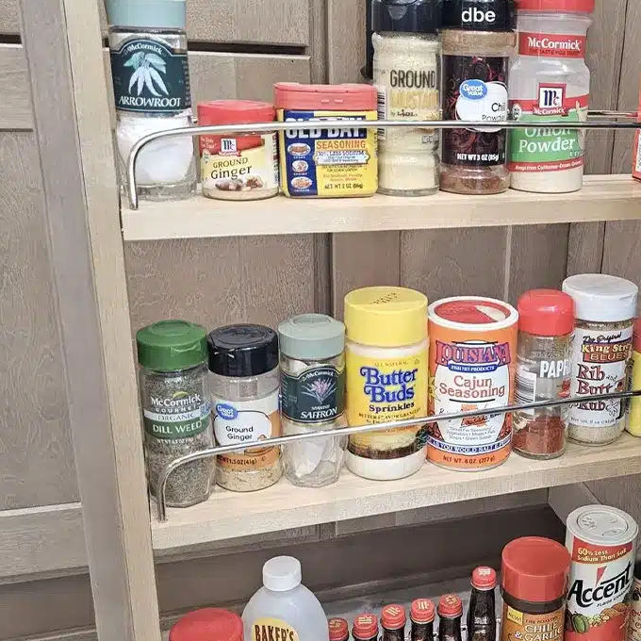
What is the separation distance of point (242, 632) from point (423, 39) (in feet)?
1.88

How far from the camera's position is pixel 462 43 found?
702 millimetres

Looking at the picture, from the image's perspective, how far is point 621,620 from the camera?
0.90 m

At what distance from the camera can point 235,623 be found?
2.67ft

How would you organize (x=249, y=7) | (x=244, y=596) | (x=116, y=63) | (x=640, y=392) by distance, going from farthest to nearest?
(x=244, y=596) > (x=249, y=7) > (x=640, y=392) > (x=116, y=63)

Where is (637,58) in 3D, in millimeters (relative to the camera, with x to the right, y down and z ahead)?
(434, -358, 1173)

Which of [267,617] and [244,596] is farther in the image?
[244,596]

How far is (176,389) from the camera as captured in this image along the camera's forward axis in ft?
2.33

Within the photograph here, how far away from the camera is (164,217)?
63cm

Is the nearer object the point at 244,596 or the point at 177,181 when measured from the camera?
the point at 177,181

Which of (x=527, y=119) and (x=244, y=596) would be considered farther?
(x=244, y=596)

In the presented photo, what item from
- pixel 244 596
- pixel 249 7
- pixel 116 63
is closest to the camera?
pixel 116 63

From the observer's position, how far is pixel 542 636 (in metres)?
0.88

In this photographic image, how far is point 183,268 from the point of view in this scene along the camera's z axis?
3.94ft

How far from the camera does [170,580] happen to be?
4.52 ft

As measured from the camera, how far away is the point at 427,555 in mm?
1505

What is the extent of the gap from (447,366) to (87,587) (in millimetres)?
861

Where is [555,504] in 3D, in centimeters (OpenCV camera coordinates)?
(42, 33, 152)

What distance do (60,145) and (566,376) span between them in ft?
1.65

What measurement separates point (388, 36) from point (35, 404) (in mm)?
777

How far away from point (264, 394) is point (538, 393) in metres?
0.26

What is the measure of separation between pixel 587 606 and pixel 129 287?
72 cm

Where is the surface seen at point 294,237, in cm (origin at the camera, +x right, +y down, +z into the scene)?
(-4, -12, 123)
